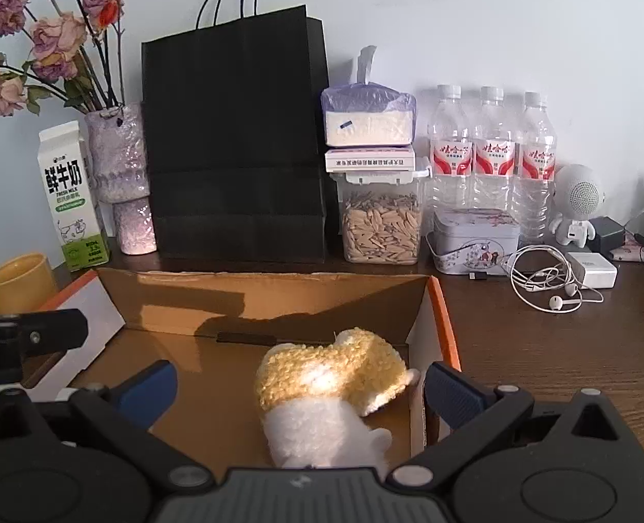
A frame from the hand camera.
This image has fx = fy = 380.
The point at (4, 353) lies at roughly 101 mm from the camera.
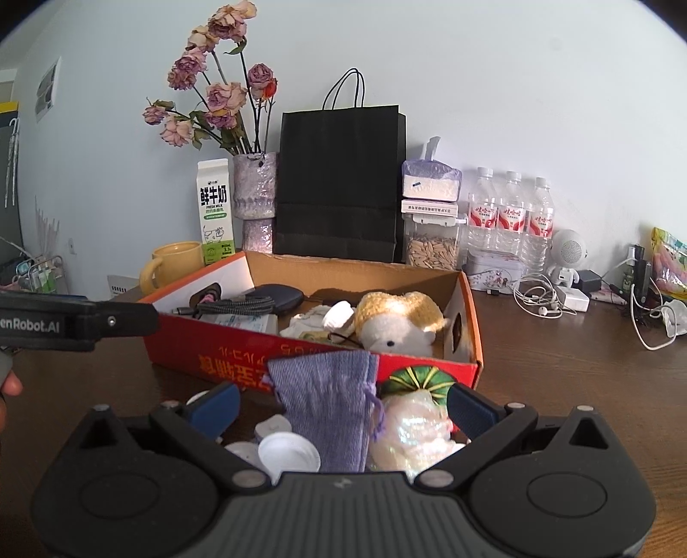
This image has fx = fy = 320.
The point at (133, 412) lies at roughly 241 mm from the camera.
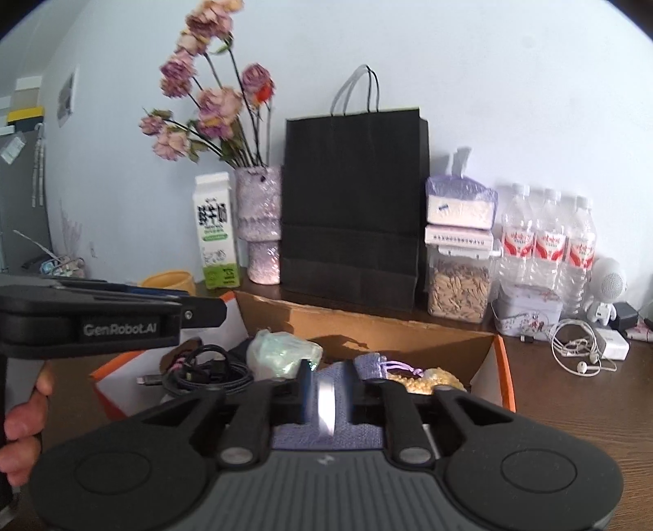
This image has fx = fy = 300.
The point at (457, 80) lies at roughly 417 mm from the camera.
